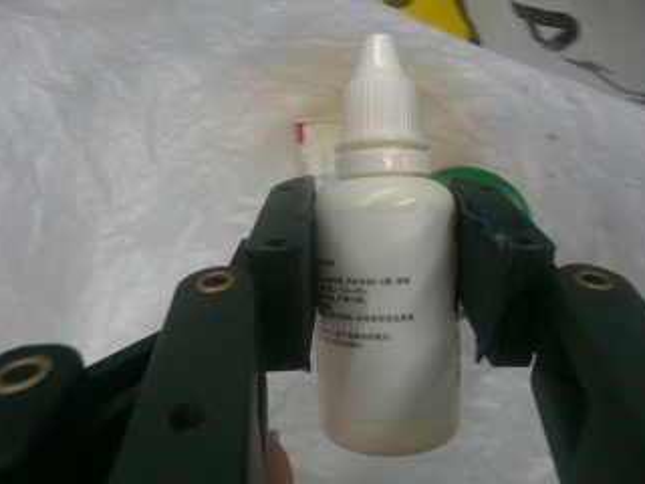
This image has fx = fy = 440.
Point (285,109) vs point (349,249): how much deeper into the scene is the first in cm? Round it.

15

Measured from the camera, is point (37,247) farther than the white dropper bottle seen at (385,303)?

yes

From where the camera is, is point (168,450) the more distant one compared to point (254,61)?

no

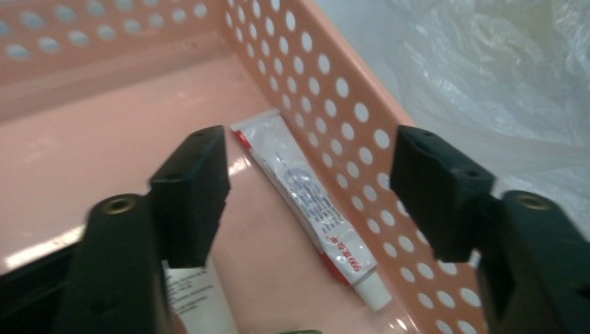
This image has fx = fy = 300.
The white labelled container seen at (198,295) vs point (509,274): how much deeper into the scene is the first in cm? Round it.

6

Measured from the camera, is point (333,245) farther than point (228,146)?

no

From where the camera is, is point (493,244) the more distant one compared to the small white tube seen at (311,202)?

no

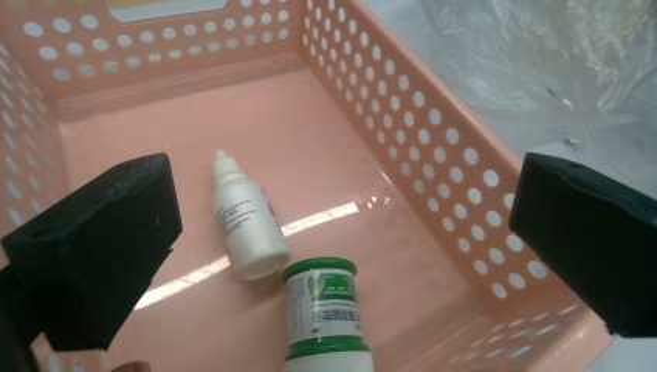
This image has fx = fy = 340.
The white dropper bottle seen at (244,222) vs the green cap seen at (323,346): how much deeper into the scene is the first in cm? Round it.

4

Measured from the camera, is point (575,110) farther than point (411,55)?

yes

From where the camera is, is point (104,352) the more distant one compared to point (572,346)?

yes

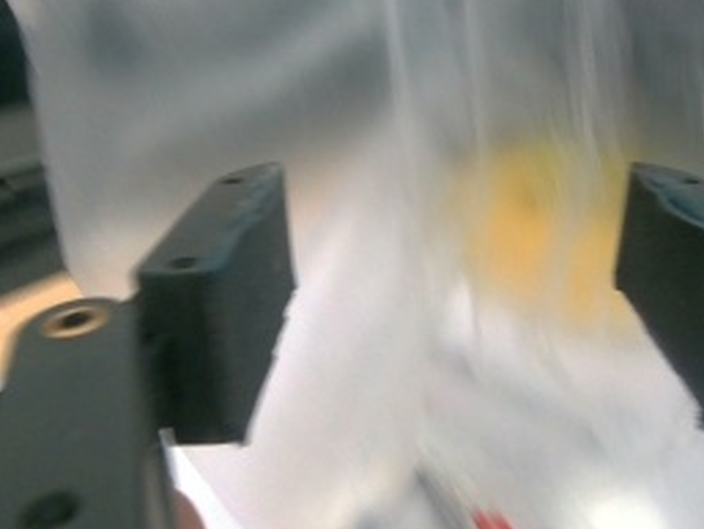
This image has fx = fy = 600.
Measured from the camera, is point (669,300) farther than point (272,500)?

no

From where the camera is, is point (636,253) the more distant one compared to point (513,448)?

no

